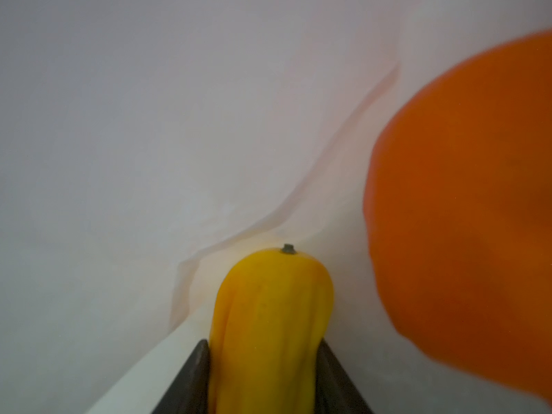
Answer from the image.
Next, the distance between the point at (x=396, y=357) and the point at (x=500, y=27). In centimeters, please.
13.8

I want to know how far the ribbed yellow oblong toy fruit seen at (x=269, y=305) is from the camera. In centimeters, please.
7.6

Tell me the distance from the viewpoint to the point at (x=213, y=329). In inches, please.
3.2

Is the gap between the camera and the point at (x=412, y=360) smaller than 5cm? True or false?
False

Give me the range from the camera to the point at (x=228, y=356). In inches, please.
2.9

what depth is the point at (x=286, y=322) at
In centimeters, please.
7.7

